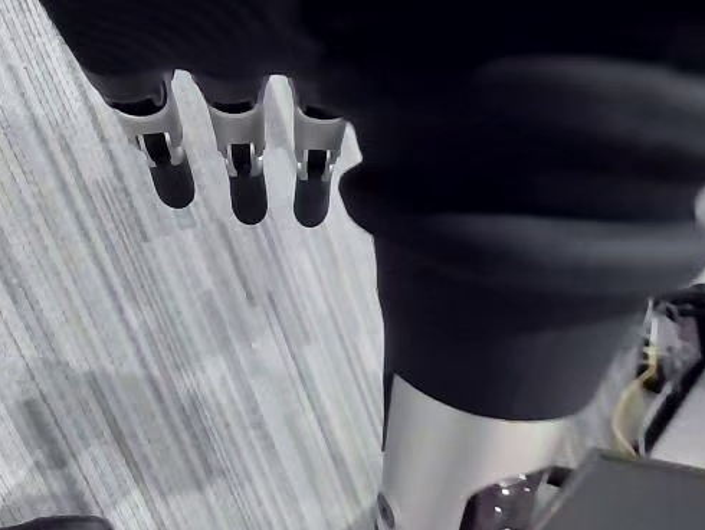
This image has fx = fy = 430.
Pixel <242, 264> has a depth from the camera of 0.700 meters.
Checking pixel <682, 71> against pixel <32, 179>, the farther from the camera turns out to be pixel <32, 179>.
Pixel <45, 104> sits deeper in the scene than pixel <81, 23>, by 0.492 meters.
Measured in 3D, the distance from pixel <45, 104> to pixel <682, 71> is 0.691 meters.
The distance between the lens and pixel <98, 272> is 0.573 meters.
